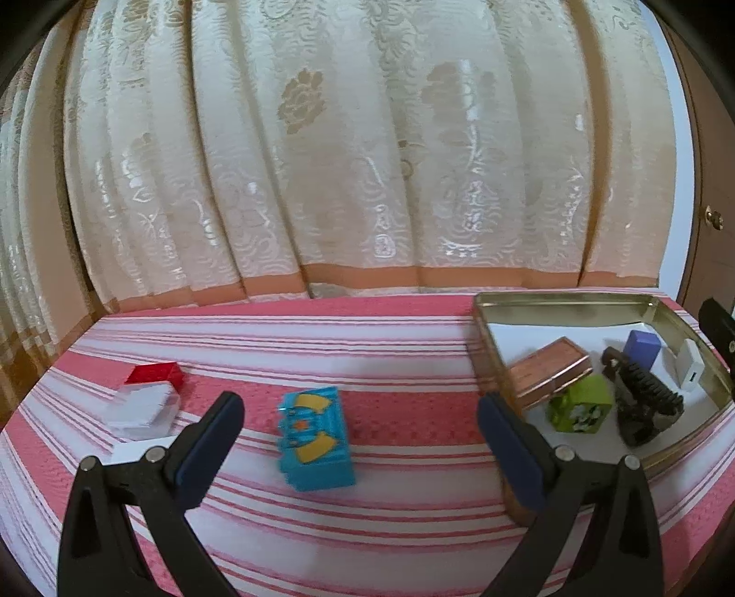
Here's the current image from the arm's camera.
[request] Estimate how far the surface at (301, 312) lies from the surface at (282, 361) in the physical scene. Answer in cm.
[reply] 9.9 centimeters
[request] Which is closer to where the photo was taken from, the striped cloth at (390, 363) or the surface at (340, 182)?
[reply] the striped cloth at (390, 363)
[request] What depth does the camera see the surface at (301, 312) at in cm?
[reply] 35.8 centimeters
